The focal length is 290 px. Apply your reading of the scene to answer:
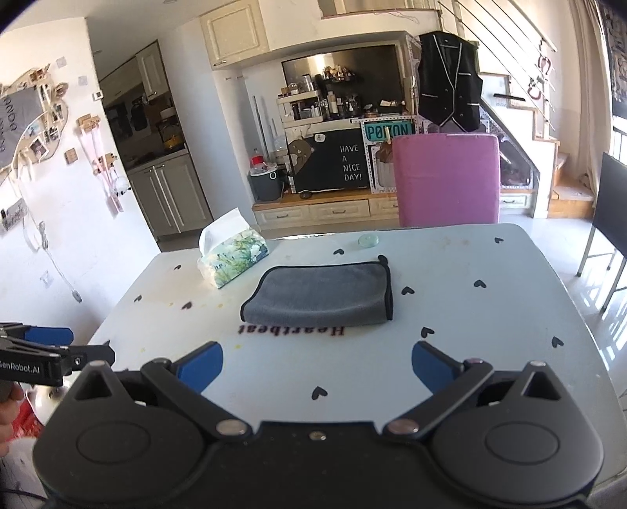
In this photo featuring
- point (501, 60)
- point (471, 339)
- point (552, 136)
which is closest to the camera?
point (471, 339)

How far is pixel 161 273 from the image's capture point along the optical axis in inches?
32.95

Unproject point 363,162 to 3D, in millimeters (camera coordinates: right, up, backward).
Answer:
(337, 840, -2108)

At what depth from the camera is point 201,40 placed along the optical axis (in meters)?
1.54

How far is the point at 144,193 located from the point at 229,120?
1251 mm

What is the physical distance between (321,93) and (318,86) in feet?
0.22

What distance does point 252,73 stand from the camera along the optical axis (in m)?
2.10

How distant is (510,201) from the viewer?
1.99 meters

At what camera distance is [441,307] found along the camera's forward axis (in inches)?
20.47

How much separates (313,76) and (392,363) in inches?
89.16

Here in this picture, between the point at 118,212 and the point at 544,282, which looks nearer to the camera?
the point at 544,282

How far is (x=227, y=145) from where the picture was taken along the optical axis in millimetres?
2108

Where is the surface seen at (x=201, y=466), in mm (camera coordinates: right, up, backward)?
(-23, -37, -43)

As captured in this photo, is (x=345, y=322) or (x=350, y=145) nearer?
(x=345, y=322)

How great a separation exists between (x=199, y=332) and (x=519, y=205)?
2.49 meters

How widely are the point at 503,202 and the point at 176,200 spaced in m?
2.96

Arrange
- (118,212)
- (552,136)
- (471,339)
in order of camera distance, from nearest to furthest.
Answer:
(471,339) < (118,212) < (552,136)

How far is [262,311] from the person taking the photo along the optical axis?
0.57 metres

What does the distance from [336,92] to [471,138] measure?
105.7cm

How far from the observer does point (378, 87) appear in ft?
6.63

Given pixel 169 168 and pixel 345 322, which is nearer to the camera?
pixel 345 322

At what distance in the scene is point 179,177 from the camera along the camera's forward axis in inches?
93.13

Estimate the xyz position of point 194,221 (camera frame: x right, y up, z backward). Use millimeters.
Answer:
(-1231, 501, -2653)
